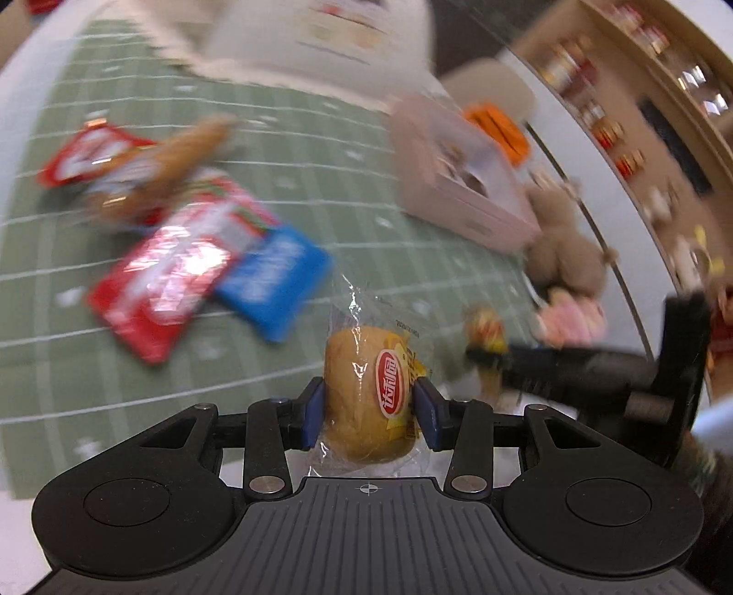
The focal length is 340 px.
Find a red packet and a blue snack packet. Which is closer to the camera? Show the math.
Red packet: at (154, 292), depth ≈ 17.9 cm
Blue snack packet: at (268, 286), depth ≈ 23.5 cm
Depths: 17.9 < 23.5
Closer: red packet
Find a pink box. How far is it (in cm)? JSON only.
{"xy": [500, 219], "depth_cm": 39.9}
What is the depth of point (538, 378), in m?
0.182
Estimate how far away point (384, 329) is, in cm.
14.7
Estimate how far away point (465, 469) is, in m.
0.066
